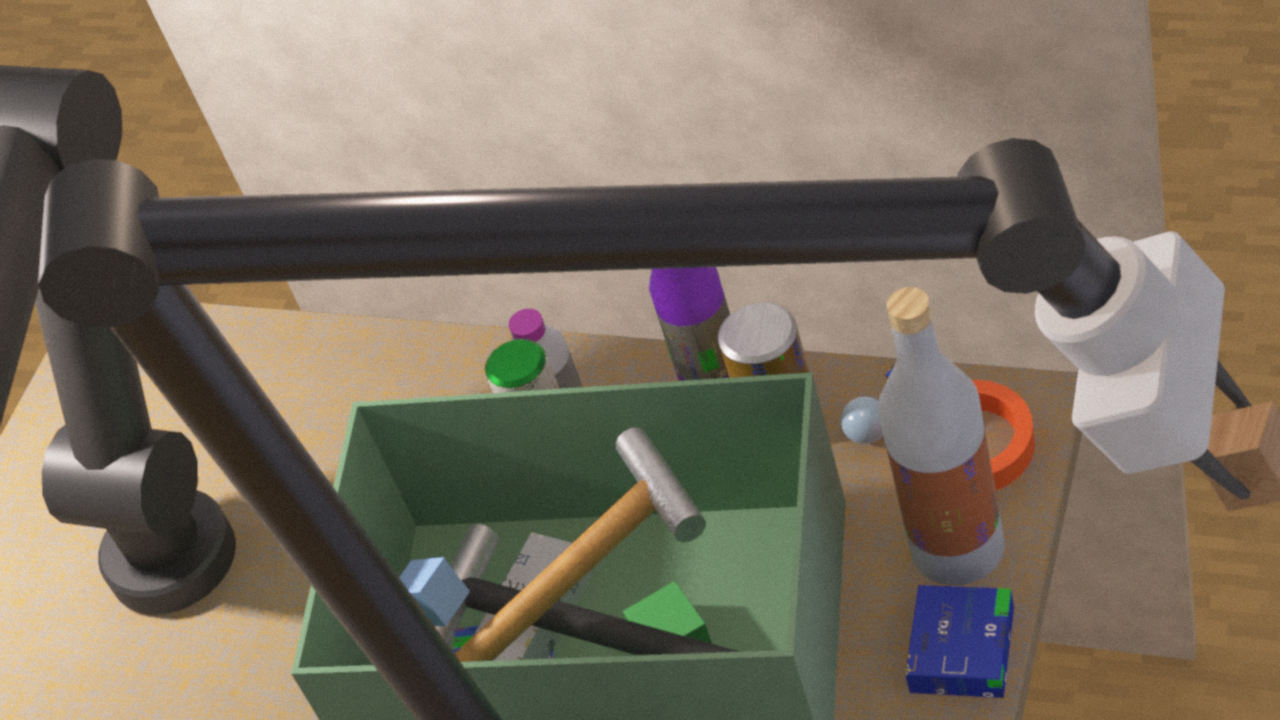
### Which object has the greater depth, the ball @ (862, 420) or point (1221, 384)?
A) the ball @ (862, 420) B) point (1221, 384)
A) the ball @ (862, 420)

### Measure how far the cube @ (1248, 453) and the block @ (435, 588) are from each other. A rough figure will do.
2 feet.

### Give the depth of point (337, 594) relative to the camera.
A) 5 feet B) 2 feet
A) 5 feet

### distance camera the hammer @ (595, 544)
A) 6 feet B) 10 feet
A) 6 feet

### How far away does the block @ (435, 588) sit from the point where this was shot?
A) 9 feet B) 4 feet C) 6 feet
C) 6 feet

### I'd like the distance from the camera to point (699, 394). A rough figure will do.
6 feet.

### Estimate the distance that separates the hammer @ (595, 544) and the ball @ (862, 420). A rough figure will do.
1 foot.

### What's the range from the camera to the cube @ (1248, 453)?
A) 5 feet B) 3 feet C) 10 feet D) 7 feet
A) 5 feet

